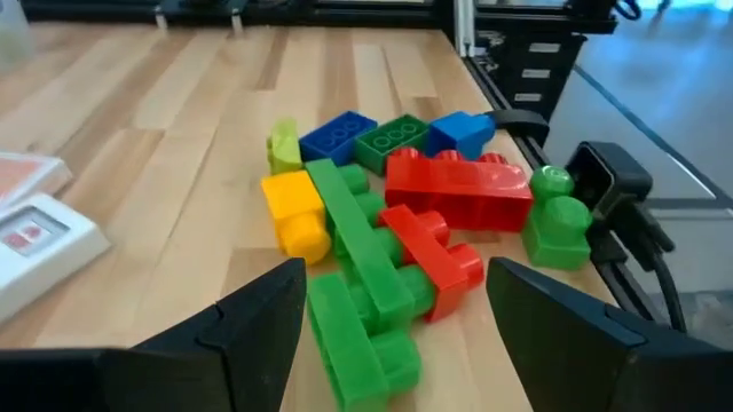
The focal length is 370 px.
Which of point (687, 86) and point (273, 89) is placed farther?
point (687, 86)

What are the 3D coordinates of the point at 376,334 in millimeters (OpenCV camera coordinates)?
(4, 61, 181)

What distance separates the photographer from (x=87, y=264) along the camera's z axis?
8.79 inches

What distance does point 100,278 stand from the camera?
21.7 centimetres

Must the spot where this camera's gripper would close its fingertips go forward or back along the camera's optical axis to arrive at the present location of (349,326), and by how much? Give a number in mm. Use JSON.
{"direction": "forward", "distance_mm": 57}

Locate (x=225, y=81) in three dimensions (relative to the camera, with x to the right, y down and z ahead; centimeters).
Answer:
(-16.1, -14.3, 41.4)

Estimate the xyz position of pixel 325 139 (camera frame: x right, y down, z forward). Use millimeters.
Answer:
(-34, -56, 296)

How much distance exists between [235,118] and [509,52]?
1.499 ft

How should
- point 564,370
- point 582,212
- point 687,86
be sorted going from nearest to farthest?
1. point 564,370
2. point 582,212
3. point 687,86

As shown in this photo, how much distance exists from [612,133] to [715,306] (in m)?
1.162

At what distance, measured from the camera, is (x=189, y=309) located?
8.06 inches

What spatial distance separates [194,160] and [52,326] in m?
0.153

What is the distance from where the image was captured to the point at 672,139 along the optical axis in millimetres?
2005

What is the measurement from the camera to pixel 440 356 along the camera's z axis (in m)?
0.191

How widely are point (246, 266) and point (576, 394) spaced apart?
19.6 centimetres

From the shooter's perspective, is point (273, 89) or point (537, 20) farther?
point (537, 20)

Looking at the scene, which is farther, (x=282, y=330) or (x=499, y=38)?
(x=499, y=38)

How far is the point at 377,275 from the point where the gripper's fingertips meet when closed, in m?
0.080

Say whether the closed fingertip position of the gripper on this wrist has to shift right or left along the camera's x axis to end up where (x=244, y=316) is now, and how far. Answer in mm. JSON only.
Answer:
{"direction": "left", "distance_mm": 33}

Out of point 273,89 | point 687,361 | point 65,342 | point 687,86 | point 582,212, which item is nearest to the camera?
point 687,361

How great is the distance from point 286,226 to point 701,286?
1.641 metres

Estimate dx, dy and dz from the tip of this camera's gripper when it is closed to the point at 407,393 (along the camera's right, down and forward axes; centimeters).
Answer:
(0.8, 6.9, 6.7)

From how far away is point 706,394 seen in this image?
1.81 inches

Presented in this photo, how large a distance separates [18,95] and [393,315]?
446 millimetres

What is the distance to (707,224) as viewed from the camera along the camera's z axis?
5.040 feet

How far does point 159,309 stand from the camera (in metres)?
0.204

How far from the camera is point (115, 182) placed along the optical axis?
280 millimetres
